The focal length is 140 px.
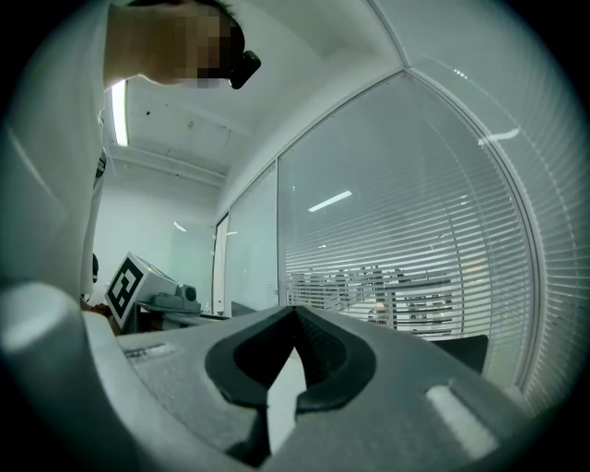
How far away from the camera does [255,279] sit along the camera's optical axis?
1072mm

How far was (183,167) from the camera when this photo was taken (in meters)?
2.110

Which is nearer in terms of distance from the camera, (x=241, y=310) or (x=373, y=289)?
(x=373, y=289)

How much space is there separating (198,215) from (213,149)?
1.267 m

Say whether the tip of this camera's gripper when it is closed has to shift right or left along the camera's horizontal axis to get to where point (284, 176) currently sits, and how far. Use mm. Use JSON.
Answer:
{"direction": "left", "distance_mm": 87}

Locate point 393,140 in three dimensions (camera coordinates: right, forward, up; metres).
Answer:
(0.455, 0.496, 0.448)

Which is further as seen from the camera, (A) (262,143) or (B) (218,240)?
(B) (218,240)

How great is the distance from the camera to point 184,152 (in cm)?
192.8

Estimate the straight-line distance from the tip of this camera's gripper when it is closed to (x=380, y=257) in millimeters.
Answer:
516

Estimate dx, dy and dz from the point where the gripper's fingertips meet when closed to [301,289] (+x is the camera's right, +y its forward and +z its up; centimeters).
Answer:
(3.9, 63.6, -24.1)

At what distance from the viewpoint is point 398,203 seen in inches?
18.54

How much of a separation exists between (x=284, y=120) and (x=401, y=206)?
148.9 centimetres

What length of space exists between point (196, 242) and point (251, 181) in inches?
66.19

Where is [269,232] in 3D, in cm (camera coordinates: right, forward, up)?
(-20.2, 105.0, 2.6)

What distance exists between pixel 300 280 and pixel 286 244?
25.3 centimetres

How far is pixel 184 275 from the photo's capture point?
1.965 meters

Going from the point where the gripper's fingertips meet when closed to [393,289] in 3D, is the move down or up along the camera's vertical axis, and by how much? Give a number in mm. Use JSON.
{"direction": "down", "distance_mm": 143}

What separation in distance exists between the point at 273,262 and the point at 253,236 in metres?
0.411

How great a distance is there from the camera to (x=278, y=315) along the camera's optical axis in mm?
93

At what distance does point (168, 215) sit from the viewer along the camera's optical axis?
6.553 ft

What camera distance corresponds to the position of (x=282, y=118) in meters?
1.297

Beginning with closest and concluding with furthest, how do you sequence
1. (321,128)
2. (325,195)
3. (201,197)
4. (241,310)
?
(325,195) < (321,128) < (241,310) < (201,197)

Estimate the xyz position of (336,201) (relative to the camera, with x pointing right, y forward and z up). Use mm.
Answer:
(209, 685, 178)

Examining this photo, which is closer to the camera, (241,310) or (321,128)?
(321,128)

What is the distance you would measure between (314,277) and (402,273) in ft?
1.327

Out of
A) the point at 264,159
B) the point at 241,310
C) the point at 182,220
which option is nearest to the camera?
the point at 241,310

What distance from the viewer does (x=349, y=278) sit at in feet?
1.856
